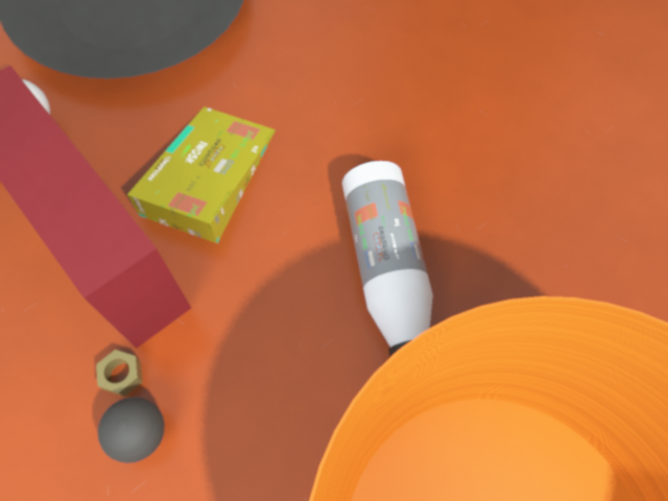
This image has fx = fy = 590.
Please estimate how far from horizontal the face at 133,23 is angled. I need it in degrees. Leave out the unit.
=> 0
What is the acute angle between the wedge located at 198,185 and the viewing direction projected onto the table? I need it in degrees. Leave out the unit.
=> 18
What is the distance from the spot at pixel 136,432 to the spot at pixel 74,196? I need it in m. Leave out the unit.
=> 0.14
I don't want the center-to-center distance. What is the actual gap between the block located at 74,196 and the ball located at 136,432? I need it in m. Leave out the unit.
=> 0.04
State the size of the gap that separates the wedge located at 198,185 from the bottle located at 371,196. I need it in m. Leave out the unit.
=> 0.07
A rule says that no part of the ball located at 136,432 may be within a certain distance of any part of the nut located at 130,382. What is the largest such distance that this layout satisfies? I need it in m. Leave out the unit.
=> 0.01
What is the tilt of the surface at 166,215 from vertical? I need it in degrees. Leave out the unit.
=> 0
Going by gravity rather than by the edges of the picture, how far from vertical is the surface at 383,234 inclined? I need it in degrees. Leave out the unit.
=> 77
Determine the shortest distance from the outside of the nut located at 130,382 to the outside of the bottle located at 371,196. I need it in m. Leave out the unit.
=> 0.16
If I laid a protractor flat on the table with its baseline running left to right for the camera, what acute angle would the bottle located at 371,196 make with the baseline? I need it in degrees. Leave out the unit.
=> 80
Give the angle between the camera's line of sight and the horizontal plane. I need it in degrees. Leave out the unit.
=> 65
